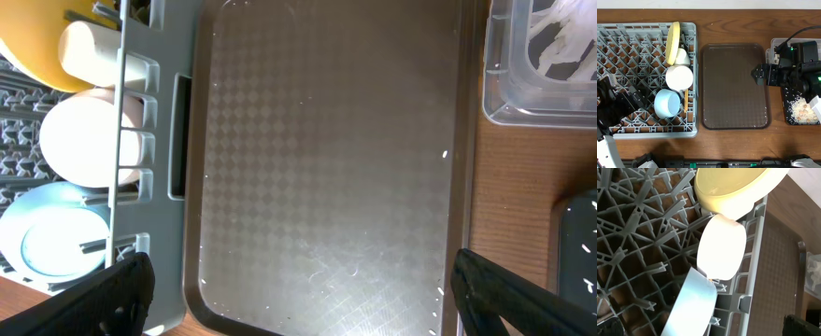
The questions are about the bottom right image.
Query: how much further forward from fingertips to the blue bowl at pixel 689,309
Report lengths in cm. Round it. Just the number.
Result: 9
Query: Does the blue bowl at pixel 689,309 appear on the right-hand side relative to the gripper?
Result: no
